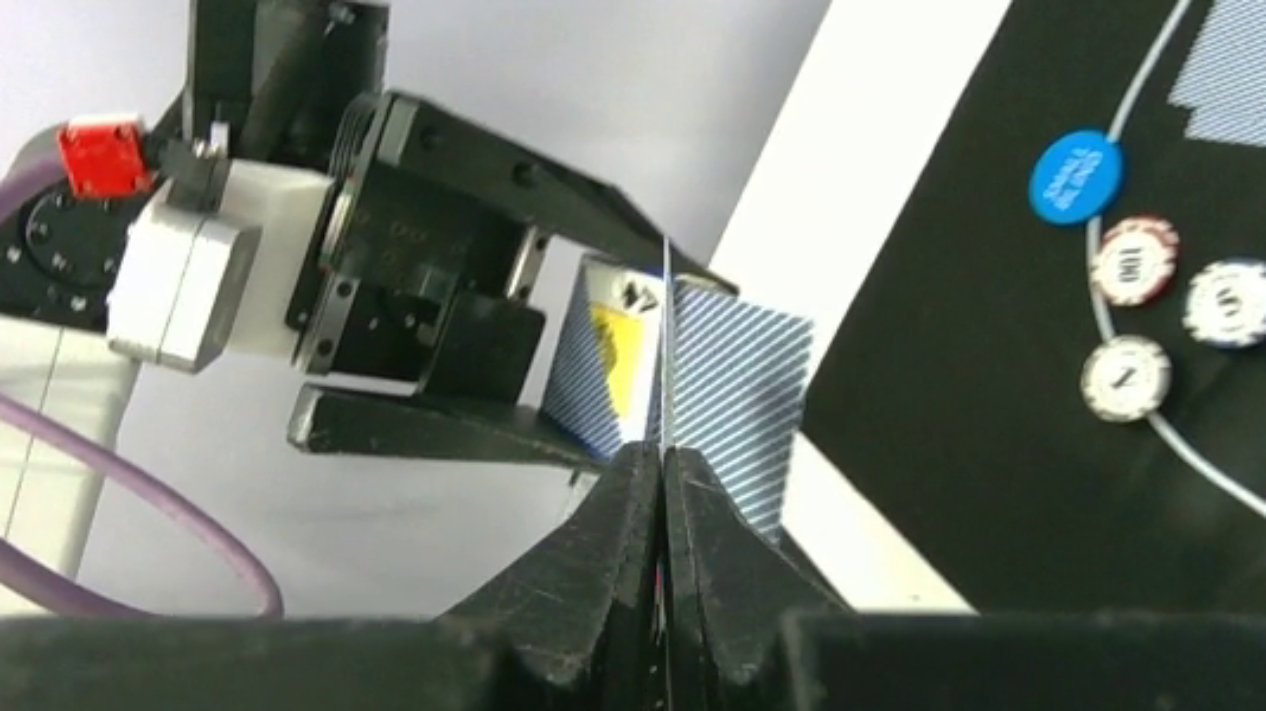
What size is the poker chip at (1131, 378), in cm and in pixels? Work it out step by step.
True size ≈ 3.9 cm
Edges: (1082, 378), (1169, 378)
Size in pixels = 1169 - 1082 = 87 px
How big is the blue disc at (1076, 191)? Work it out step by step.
True size ≈ 4.9 cm
Edges: (1076, 133), (1076, 223)
Size in pixels = 223 - 133 = 90 px
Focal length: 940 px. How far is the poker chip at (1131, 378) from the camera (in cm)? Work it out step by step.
Depth = focal length * true size / size in pixels = 940 * 3.9 / 87 = 42.1 cm
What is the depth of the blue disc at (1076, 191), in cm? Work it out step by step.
Depth = focal length * true size / size in pixels = 940 * 4.9 / 90 = 51.2 cm
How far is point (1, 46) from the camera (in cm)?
54.2
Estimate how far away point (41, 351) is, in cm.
32.3
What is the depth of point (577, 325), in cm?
33.6
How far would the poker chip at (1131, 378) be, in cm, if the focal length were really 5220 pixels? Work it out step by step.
Depth = focal length * true size / size in pixels = 5220 * 3.9 / 87 = 234.0 cm
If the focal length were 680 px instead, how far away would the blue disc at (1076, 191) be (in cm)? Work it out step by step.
Depth = focal length * true size / size in pixels = 680 * 4.9 / 90 = 37.0 cm
